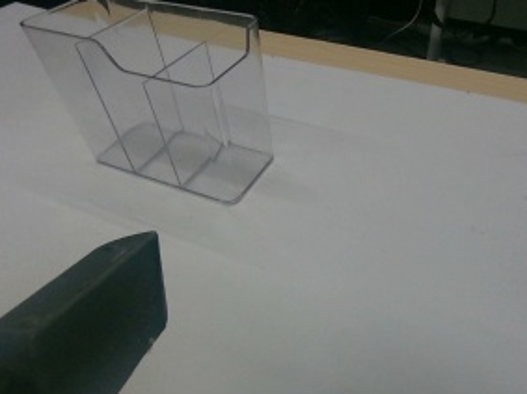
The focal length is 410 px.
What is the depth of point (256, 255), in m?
0.24
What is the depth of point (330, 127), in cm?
32.9
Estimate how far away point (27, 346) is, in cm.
5.3
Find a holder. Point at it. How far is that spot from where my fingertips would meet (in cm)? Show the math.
Where the fingertips would meet: at (353, 242), depth ≈ 11.2 cm
Holder: at (183, 114), depth ≈ 22.8 cm
Forward = object depth − fingertip depth = 22.8 − 11.2 = 11.6 cm
Right of the fingertips ≈ -8.7 cm
Down from the fingertips ≈ -6.5 cm
Total distance = √(forward² + right² + down²) = √(11.6² + (-8.7)² + (-6.5)²) = 15.9 cm
